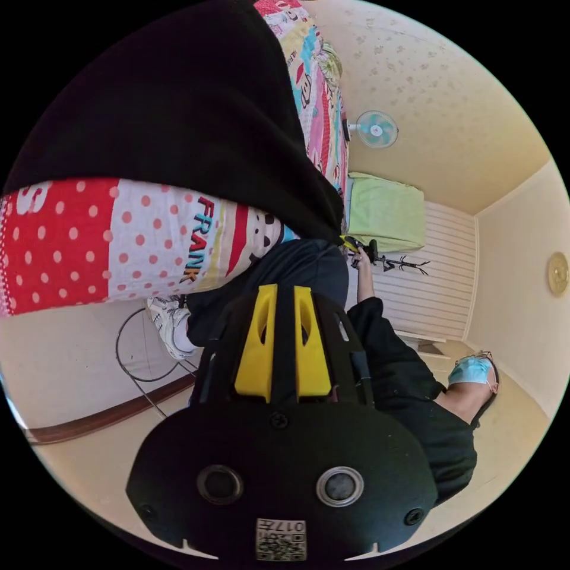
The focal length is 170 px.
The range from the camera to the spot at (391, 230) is 184.0 cm.
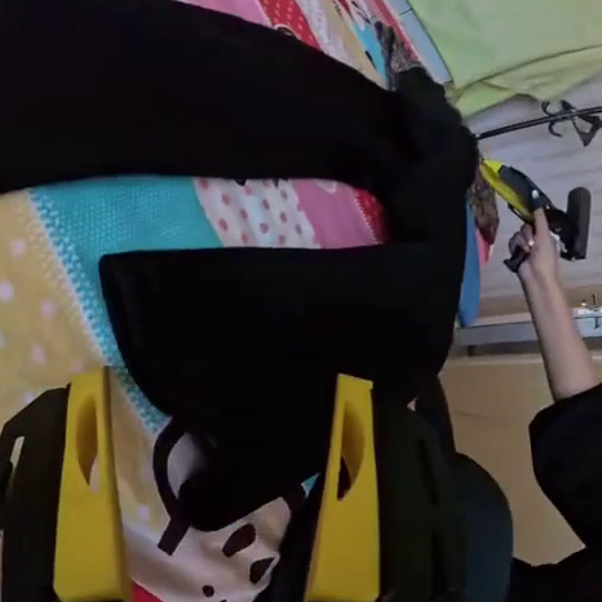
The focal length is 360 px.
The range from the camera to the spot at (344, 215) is 35.3 cm.
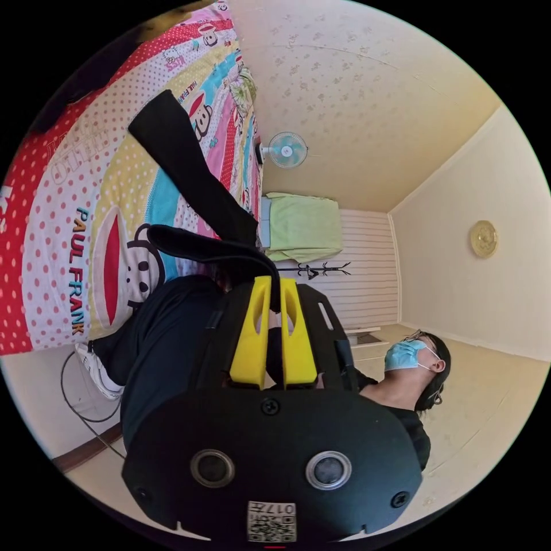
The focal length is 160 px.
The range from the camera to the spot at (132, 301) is 20.4 cm.
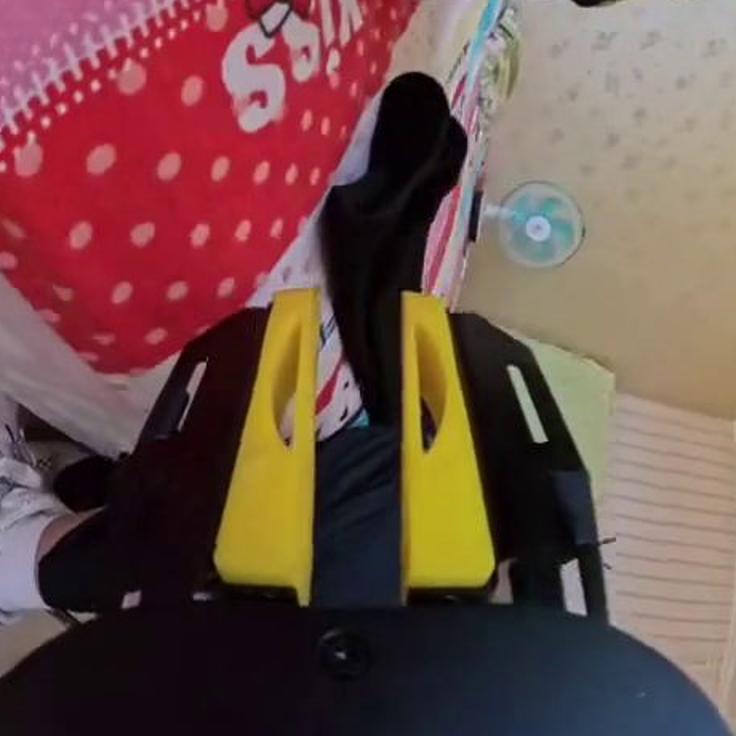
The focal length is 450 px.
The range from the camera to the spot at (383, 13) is 19.8 cm.
